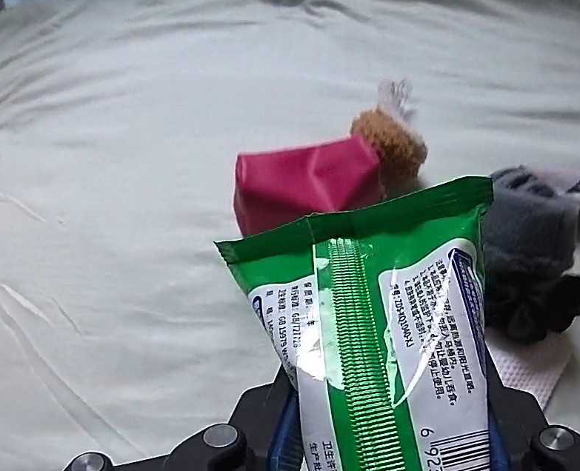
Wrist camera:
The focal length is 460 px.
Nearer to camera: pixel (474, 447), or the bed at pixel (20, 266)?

Pixel (474, 447).

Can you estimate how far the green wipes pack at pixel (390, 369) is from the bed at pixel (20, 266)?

Approximately 0.361 m.

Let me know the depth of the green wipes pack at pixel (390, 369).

Approximately 0.088 m.

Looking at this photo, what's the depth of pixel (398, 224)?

Approximately 0.113 m.

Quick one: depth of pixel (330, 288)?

Approximately 0.105 m.

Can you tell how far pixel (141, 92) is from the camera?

Approximately 0.453 m.

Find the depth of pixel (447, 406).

Approximately 0.081 m.

